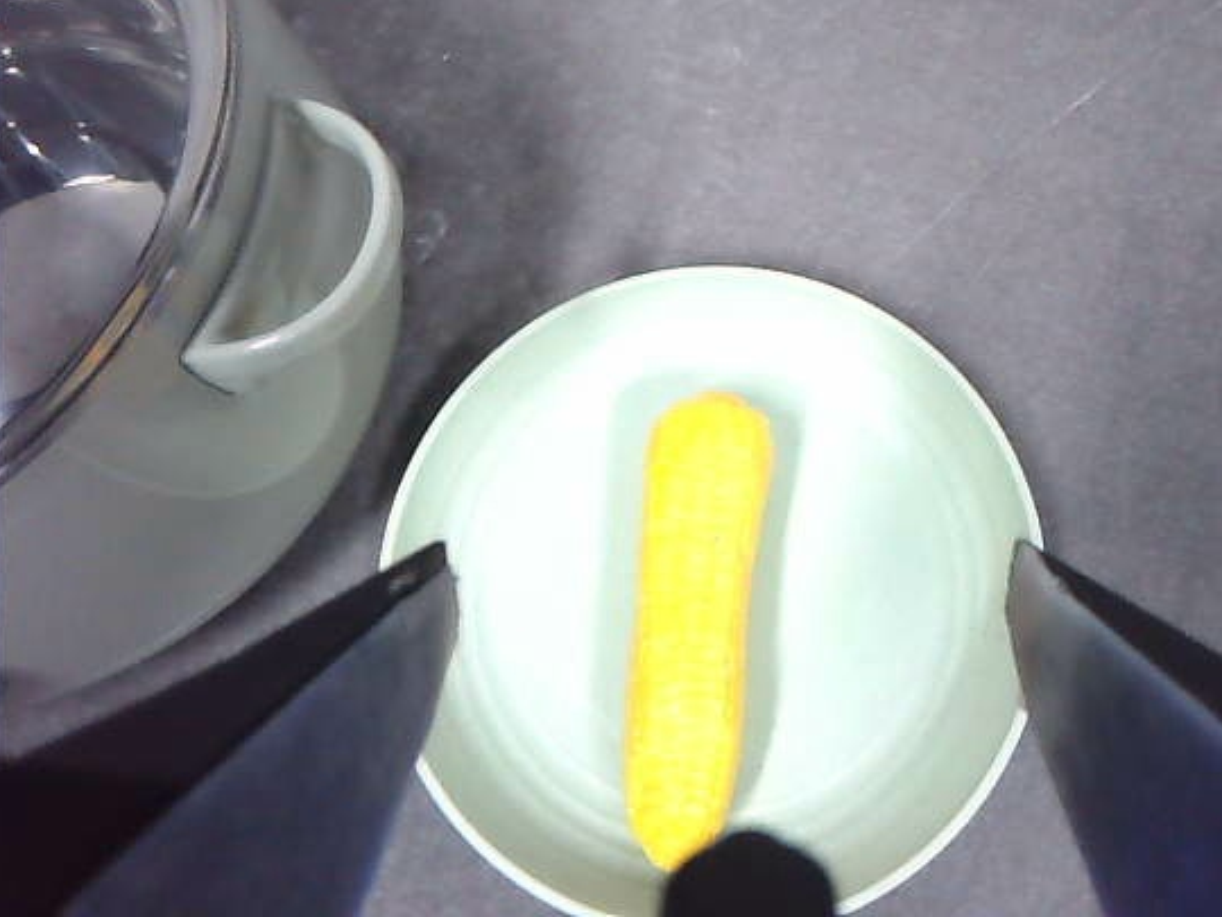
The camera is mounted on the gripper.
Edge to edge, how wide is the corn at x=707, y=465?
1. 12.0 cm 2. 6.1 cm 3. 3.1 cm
3
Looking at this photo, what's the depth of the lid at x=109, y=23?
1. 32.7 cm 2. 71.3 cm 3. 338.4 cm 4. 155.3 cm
1
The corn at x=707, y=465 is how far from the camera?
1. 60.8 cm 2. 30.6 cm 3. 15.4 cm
2
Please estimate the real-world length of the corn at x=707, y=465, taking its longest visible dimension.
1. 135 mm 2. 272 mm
1
